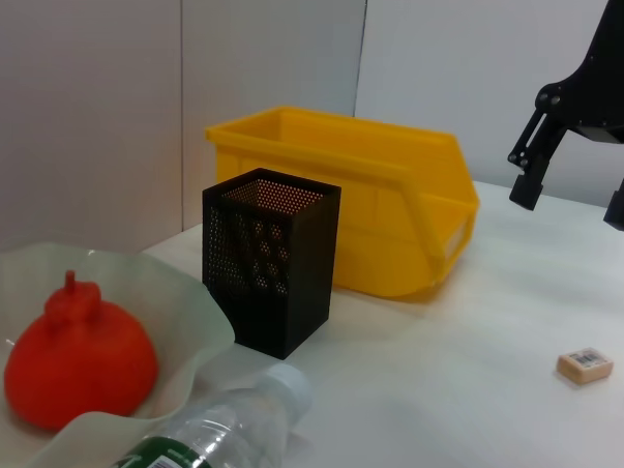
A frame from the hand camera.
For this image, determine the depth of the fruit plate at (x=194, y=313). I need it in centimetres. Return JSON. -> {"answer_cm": 39.7}
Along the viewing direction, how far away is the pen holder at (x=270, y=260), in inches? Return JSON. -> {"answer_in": 16.1}
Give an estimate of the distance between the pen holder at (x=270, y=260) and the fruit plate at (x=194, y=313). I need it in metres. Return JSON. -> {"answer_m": 0.059}
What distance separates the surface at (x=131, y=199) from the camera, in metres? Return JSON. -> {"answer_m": 0.554}
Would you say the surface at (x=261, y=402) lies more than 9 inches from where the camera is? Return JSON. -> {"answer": true}
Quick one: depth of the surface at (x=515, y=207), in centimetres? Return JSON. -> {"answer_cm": 77.5}
